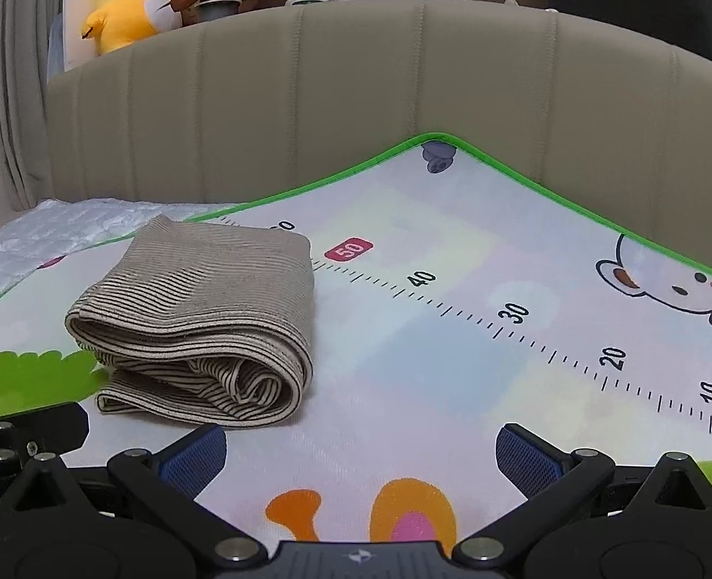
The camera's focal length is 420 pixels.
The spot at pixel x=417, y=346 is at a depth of 31 centimeters.
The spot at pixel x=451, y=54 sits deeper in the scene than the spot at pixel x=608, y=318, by 14 centimeters.
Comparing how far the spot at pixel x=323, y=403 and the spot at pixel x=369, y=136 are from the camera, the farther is the spot at pixel x=369, y=136.
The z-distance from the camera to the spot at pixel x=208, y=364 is 23 centimeters.
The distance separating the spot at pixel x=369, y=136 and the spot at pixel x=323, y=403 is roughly 43 centimeters.
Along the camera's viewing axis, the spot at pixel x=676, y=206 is 45 centimeters out.
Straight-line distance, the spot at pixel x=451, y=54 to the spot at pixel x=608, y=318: 39 centimeters.
